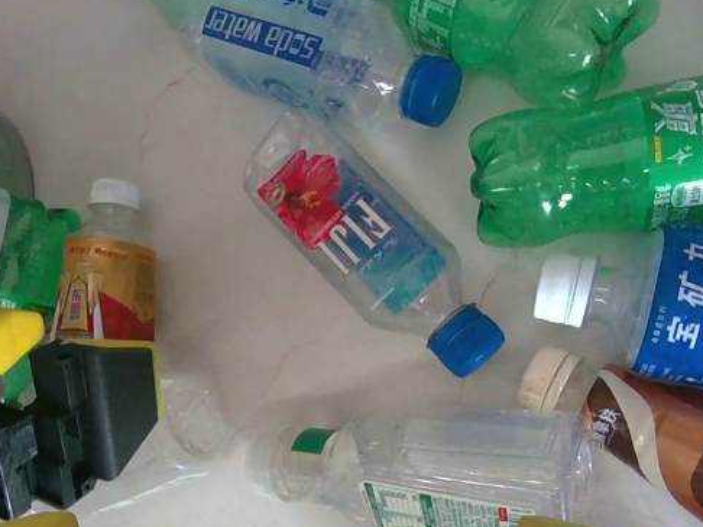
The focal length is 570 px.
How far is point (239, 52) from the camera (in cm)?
30.6
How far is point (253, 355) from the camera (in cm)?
34.8
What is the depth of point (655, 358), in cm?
22.1
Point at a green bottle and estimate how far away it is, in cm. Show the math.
Location: (637, 161)
Edge pixels: (609, 99), (624, 232)
Size in pixels = √((624 − 609)² + (232 − 99)²) = 134 px
Physical size ≈ 5.5 cm
Distance from the camera = focal length × physical size / size in pixels = 570 × 5.5 / 134 = 23.4 cm
